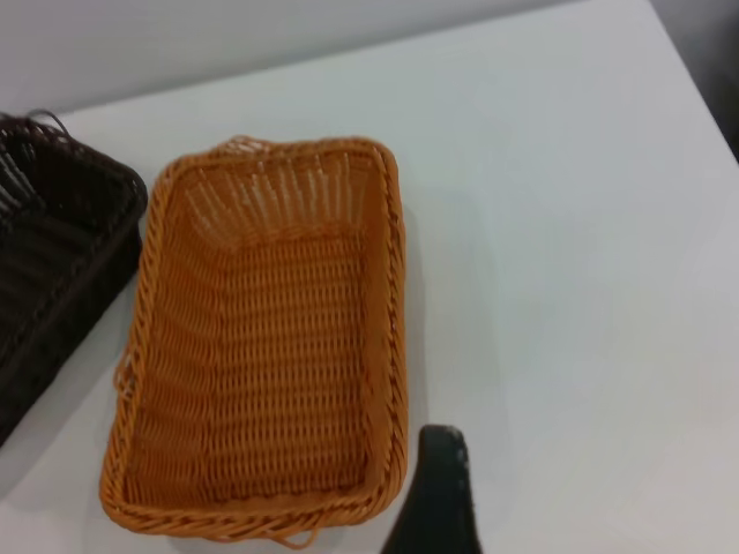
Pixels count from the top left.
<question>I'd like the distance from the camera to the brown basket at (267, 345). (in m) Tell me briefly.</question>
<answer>The brown basket at (267, 345) appears at a camera distance of 0.563m.</answer>
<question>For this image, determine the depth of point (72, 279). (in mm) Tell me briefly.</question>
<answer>The z-distance from the camera to point (72, 279) is 534mm.</answer>
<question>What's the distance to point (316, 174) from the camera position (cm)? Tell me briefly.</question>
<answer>From the viewpoint of this photo, point (316, 174) is 57.7cm away.</answer>
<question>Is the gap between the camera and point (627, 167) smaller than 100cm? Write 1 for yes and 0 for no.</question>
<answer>1</answer>
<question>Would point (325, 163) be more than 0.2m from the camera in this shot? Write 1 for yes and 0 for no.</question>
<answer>1</answer>
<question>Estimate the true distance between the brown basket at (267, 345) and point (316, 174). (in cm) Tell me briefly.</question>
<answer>A string stretched from the brown basket at (267, 345) to point (316, 174) would measure 14.6cm.</answer>
